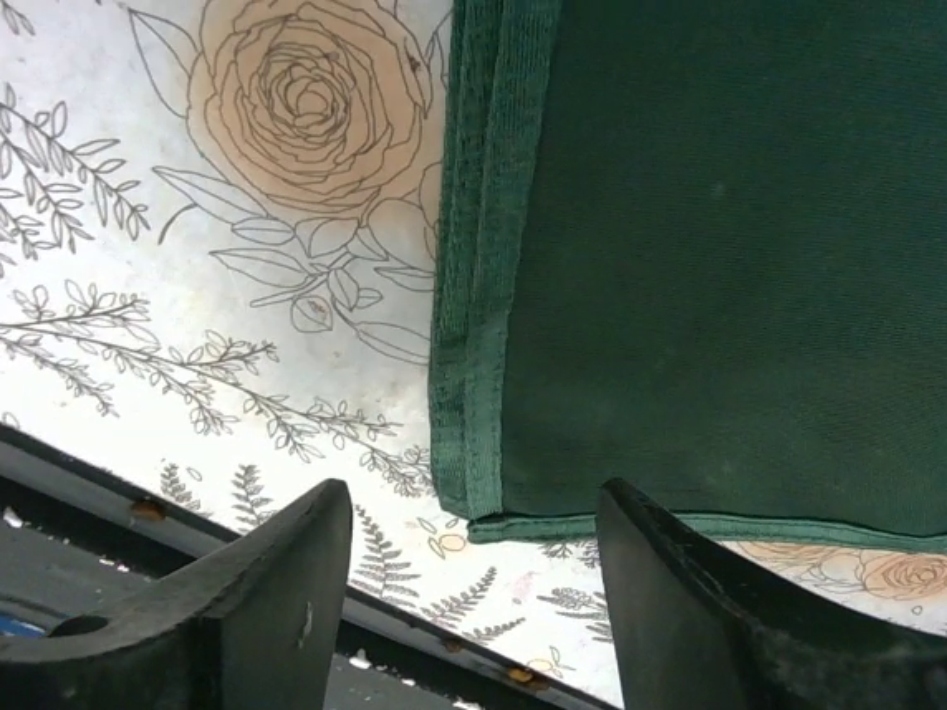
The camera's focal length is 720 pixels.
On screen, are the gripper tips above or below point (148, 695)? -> Above
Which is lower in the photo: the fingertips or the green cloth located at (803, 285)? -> The fingertips
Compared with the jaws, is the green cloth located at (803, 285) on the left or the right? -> Right
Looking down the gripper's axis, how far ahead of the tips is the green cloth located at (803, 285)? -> 0.019 meters
